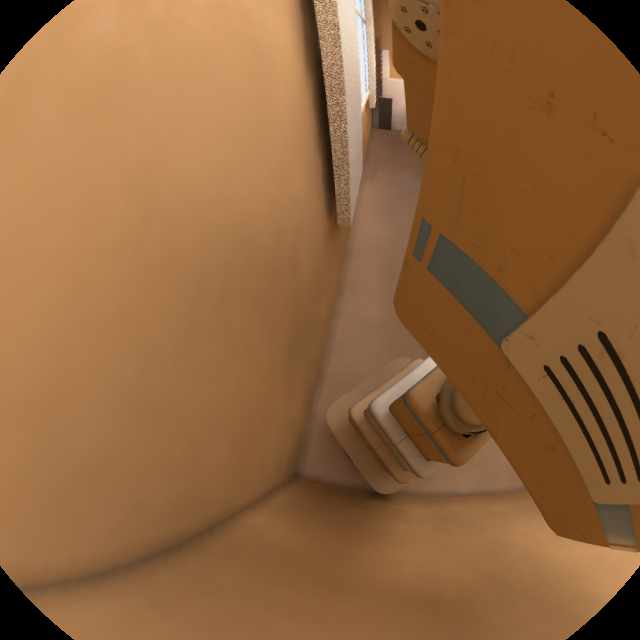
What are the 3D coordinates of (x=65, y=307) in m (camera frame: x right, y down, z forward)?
(-0.191, -0.009, 0.110)

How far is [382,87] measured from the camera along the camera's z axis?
2.177 metres

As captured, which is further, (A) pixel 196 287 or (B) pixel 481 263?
(A) pixel 196 287

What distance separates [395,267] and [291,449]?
1.288m

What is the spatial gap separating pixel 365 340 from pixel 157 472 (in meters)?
1.244

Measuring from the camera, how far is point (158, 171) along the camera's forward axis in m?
0.171

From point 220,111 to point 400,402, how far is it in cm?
57.6

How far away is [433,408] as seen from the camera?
374mm

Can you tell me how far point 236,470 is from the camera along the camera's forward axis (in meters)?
0.428

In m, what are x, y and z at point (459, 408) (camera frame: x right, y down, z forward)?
(0.222, 0.141, 0.325)

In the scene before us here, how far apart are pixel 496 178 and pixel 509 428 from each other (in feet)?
0.546

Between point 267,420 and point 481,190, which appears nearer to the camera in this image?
point 481,190

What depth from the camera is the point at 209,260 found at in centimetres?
29.1

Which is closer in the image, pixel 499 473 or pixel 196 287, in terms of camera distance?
pixel 196 287

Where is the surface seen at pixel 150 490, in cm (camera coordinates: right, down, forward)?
(-20.7, 20.8, 19.3)

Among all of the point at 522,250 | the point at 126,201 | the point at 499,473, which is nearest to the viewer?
the point at 522,250

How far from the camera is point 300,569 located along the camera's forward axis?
255 mm

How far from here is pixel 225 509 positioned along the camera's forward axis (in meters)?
0.376

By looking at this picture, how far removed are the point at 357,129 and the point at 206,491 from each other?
3.973ft

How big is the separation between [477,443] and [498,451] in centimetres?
108.1

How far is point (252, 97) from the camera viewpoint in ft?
0.872

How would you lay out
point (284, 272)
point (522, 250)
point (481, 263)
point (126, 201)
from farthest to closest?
point (284, 272), point (126, 201), point (481, 263), point (522, 250)

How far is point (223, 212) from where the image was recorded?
297 millimetres
